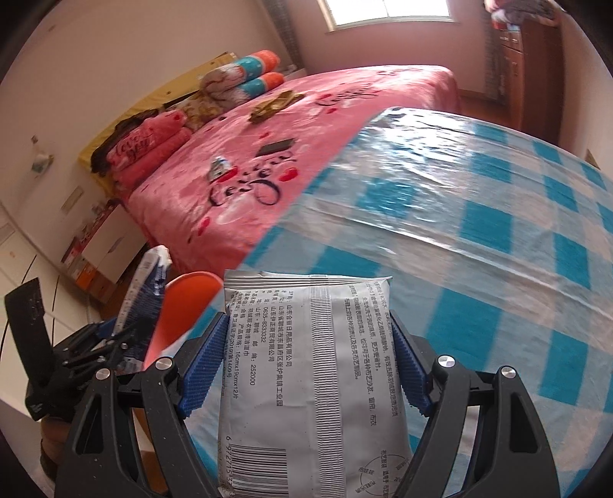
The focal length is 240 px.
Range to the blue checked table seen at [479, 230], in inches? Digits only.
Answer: 7.1
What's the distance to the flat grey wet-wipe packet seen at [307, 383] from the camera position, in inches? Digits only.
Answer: 3.3
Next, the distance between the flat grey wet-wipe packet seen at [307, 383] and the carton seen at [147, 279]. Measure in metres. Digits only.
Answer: 0.182
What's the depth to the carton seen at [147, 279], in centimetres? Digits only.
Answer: 18.3
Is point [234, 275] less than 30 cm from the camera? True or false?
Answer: true
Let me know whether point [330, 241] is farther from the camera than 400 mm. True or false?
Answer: false
